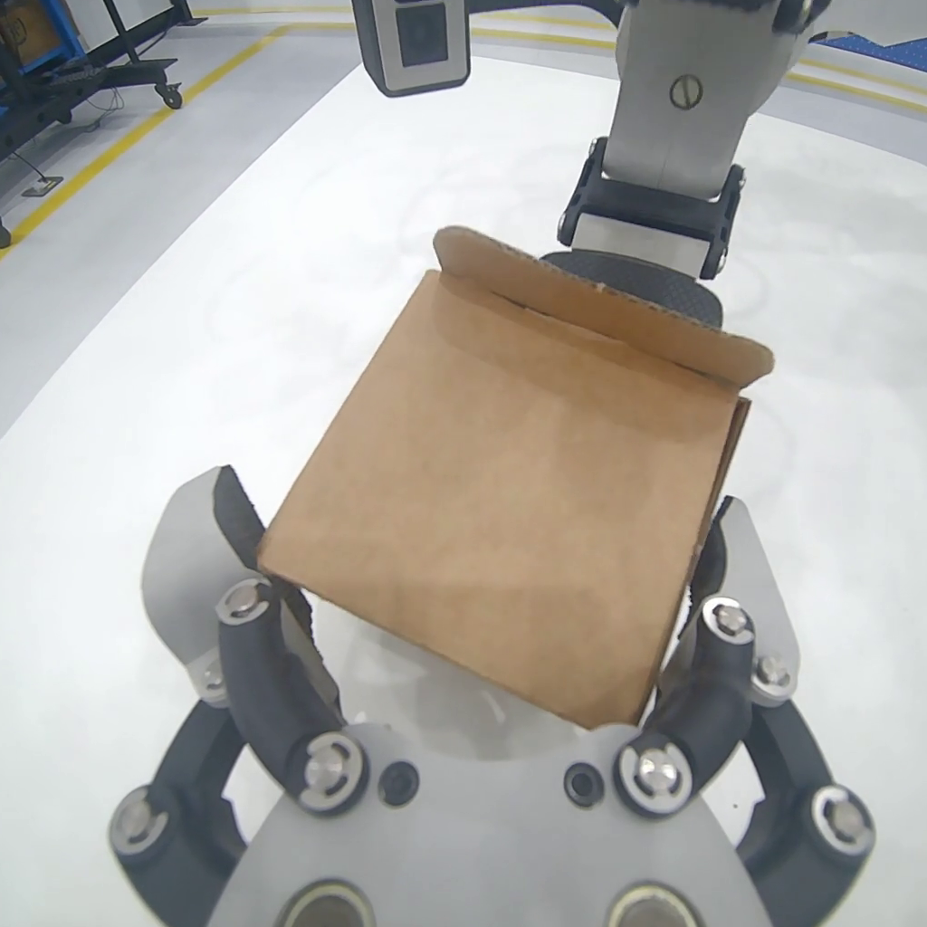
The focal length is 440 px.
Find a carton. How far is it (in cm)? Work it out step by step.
Position in the image: (505, 484)
Edge pixels: (442, 653), (588, 282)
Span in pixels = √((588 - 442)² + (653 - 282)²) = 399 px
Physical span ≈ 8.3 cm
Depth = focal length × physical span / span in pixels = 440 × 8.3 / 399 = 9.2 cm
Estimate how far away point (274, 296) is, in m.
0.237
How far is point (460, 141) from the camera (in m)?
0.329
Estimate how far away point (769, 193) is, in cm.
32.6
